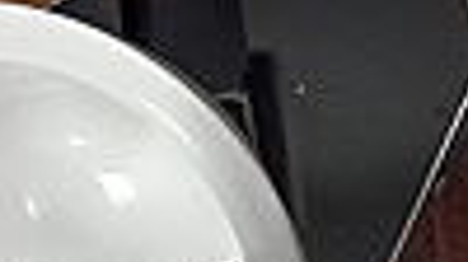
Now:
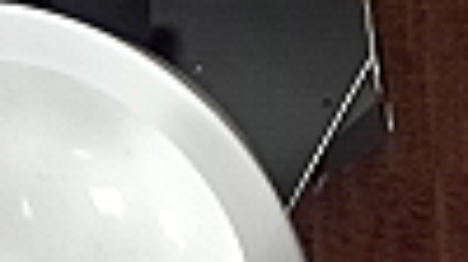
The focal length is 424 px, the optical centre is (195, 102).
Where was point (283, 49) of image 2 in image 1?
[387, 61]
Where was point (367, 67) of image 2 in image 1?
out of view
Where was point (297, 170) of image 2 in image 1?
[418, 184]
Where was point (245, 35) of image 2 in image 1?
[345, 51]
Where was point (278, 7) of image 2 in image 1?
[376, 19]
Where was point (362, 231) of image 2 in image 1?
out of view
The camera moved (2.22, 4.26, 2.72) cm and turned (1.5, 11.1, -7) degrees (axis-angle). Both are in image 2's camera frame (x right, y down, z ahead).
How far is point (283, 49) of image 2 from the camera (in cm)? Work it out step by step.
Match in image 1: (387, 61)
Lens distortion: small
With the camera's turn undone = (387, 61) rotated by (-1.5, -11.1, 7) degrees = (297, 92)
Shift in y = 92 - 49 = 43 px
Pixels from centre = 92 - 102 = -10 px
Depth = (focal length × move down - pixels from centre × move ahead) / shift = (424 × 4.26 - (-10) × 2.72) / 43 = (1806.24 - (-27.2)) / 43 = 1833.44 / 43 = 42.6 cm
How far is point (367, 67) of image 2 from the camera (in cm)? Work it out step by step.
Match in image 1: out of view, so can't triangulate
Estimated depth ≈ 39.9 cm
